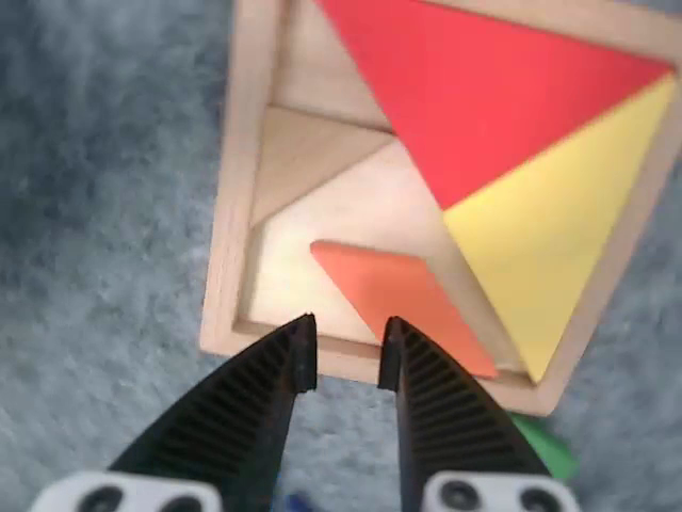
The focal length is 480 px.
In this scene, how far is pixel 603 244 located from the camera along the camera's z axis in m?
0.140

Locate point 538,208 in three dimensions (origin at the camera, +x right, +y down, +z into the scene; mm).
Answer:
(57, -12, 136)

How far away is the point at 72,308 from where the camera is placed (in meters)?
0.154

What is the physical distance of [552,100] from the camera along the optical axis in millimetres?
127

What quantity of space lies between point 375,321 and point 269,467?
2.73 inches

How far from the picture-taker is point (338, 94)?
0.430 feet

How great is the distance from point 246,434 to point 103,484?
2.4cm

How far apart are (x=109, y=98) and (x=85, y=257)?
0.049 m

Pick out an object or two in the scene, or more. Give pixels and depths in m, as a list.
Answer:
- orange parallelogram (405, 304): 0.150 m
- tray (229, 213): 0.140 m

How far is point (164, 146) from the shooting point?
0.137 metres

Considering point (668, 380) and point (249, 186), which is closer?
point (249, 186)

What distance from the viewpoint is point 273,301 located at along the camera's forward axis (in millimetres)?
153

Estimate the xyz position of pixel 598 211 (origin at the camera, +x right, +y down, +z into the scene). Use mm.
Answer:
(74, -11, 136)

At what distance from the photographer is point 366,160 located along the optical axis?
13.8 cm

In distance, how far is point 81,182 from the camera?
140 millimetres

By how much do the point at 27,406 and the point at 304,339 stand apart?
12.0cm

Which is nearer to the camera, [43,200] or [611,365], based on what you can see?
[43,200]

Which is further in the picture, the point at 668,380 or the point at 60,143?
the point at 668,380
